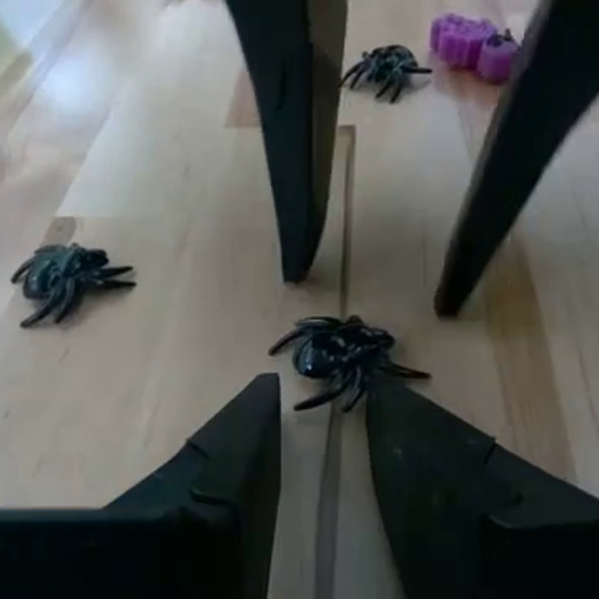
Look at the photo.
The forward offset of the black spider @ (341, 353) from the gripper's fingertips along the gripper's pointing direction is 1 cm.
